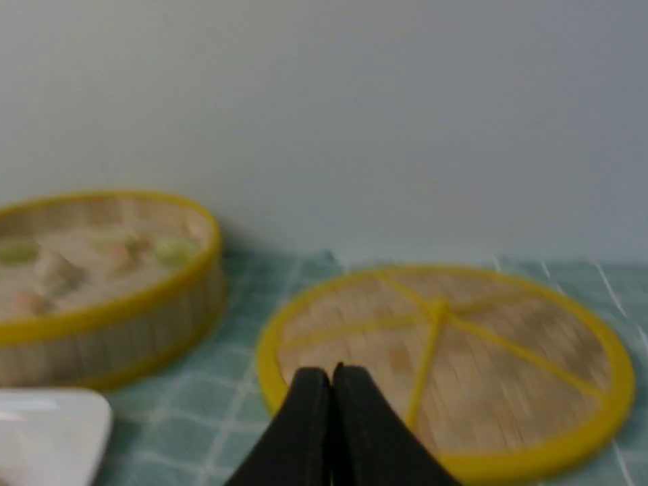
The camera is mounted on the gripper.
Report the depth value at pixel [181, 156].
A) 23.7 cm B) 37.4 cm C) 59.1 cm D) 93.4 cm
C
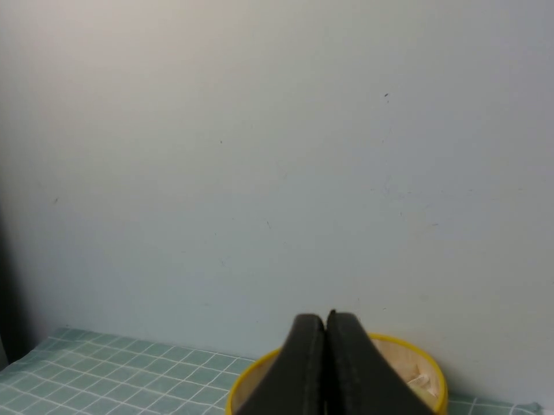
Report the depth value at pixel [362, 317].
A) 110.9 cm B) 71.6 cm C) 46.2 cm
B
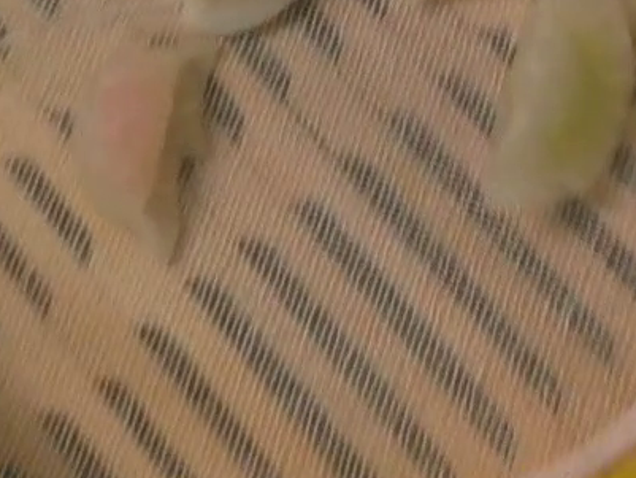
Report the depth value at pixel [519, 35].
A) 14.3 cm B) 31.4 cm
B
